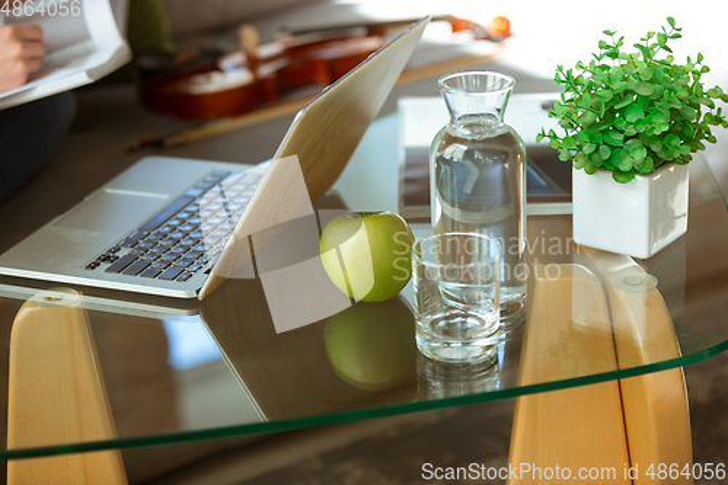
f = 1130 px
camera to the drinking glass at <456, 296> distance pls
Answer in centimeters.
81.7 cm

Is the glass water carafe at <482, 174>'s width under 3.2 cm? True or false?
false

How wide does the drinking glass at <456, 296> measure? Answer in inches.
2.4 in

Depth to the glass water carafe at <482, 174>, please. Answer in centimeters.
87.2 cm

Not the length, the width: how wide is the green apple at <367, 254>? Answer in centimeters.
7.6 cm

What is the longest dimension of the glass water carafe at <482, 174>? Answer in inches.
7.7 in

